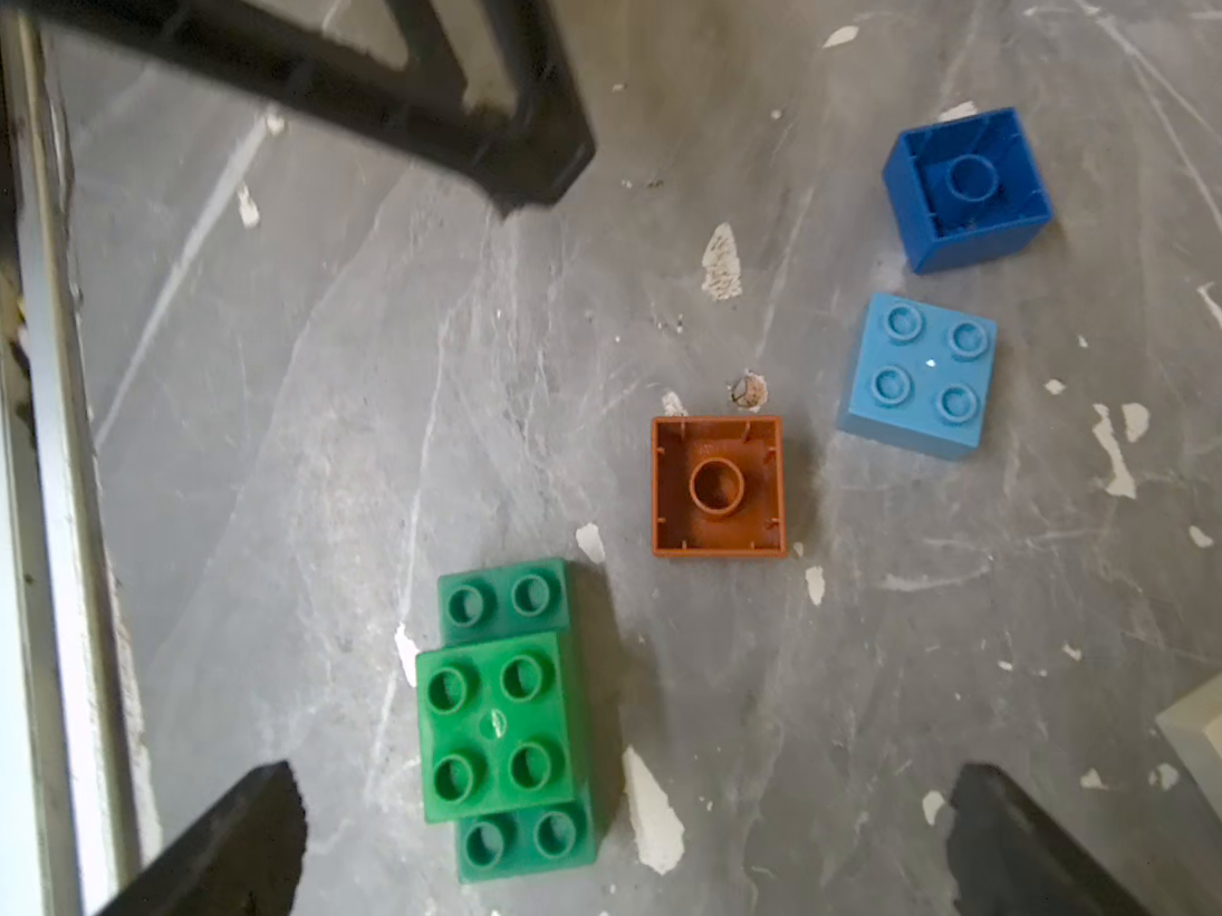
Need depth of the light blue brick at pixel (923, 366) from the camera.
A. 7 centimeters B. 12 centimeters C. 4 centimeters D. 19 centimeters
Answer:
D.
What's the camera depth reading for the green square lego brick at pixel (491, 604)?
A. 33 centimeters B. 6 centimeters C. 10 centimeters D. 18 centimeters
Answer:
D.
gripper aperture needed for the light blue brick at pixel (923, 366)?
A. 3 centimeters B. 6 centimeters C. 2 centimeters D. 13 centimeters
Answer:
A.
